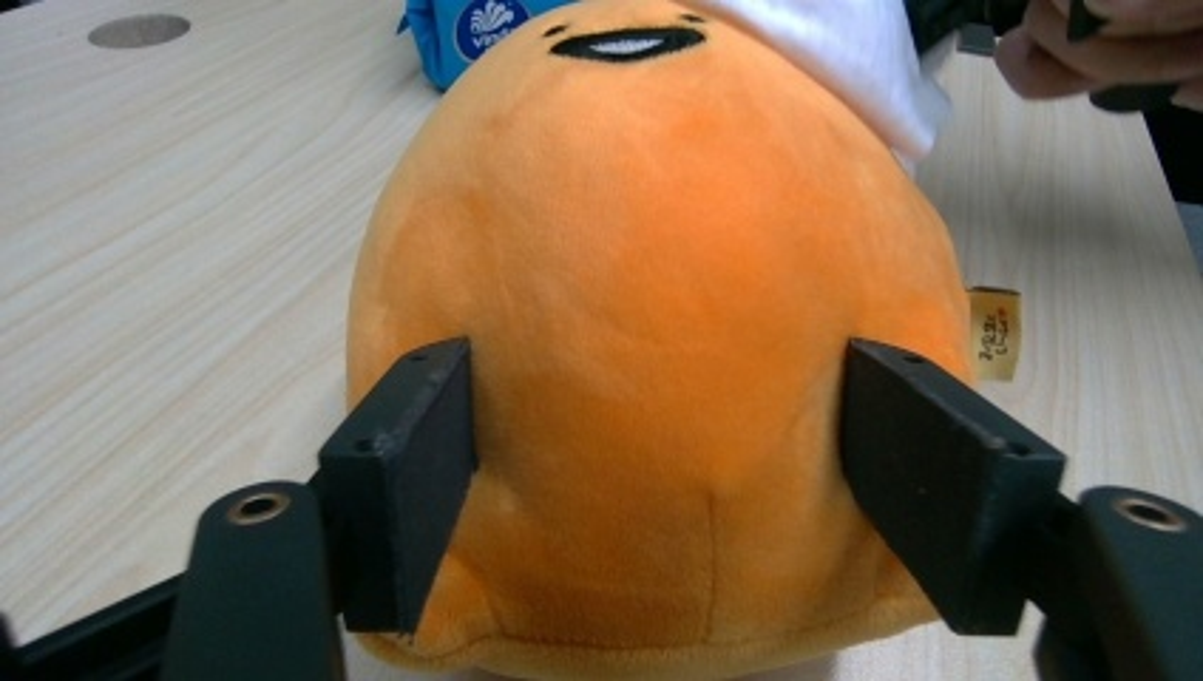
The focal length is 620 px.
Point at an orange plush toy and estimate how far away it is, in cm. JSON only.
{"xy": [653, 219], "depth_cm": 8.5}
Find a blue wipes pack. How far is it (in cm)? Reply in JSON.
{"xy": [461, 32], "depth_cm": 27.6}
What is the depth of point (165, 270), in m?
0.209
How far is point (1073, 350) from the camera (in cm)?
20.1
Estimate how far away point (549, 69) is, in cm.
9.5
